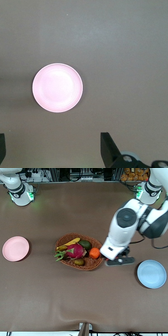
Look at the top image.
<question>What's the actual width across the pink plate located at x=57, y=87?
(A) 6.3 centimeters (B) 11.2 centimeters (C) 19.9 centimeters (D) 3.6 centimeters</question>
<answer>(C)</answer>
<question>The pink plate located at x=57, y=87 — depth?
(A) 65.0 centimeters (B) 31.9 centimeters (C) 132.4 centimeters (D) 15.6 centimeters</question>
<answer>(A)</answer>
